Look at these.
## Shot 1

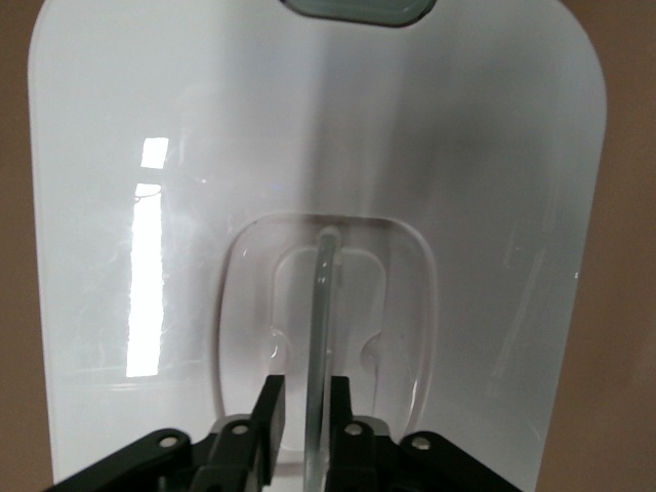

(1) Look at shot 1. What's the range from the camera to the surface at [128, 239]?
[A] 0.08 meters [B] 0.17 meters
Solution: B
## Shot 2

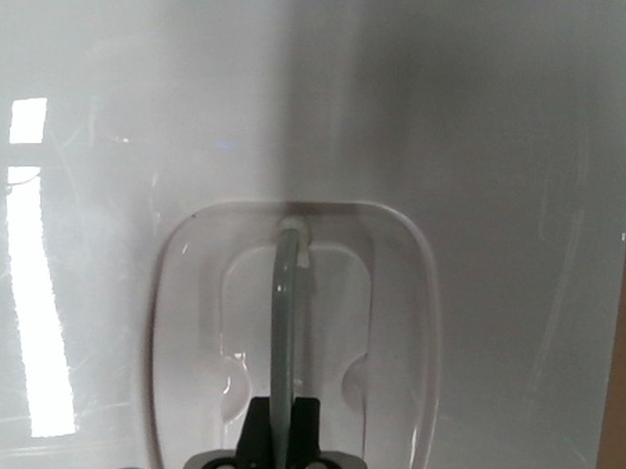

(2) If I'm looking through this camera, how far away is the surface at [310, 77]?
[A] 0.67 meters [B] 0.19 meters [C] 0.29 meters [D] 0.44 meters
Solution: B
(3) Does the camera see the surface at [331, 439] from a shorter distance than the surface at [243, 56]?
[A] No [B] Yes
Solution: A
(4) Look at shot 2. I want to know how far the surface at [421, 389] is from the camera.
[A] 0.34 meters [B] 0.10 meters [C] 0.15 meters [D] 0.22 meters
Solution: D
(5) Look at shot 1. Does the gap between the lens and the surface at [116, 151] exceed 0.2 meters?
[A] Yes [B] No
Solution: B
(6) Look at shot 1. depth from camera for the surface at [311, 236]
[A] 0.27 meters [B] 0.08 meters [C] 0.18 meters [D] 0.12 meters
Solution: C
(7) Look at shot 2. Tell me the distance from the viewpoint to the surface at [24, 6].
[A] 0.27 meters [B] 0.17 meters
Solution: B
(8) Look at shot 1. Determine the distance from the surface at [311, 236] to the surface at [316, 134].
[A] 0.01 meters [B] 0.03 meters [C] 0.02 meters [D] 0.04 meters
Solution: D
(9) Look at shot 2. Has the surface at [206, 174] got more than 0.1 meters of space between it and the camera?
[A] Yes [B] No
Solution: A
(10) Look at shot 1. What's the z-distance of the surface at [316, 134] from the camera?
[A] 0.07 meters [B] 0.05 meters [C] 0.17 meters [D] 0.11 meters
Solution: C
